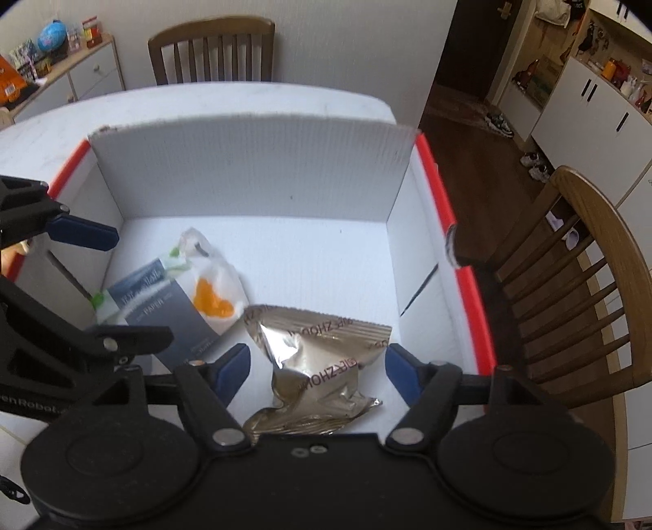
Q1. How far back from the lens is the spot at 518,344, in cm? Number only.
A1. 57.9

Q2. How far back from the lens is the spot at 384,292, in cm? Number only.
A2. 25.0

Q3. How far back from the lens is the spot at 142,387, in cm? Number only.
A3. 6.9

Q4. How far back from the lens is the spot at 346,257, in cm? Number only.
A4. 26.4

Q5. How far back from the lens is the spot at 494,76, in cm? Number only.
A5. 199.2

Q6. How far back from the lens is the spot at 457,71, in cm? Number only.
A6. 203.9

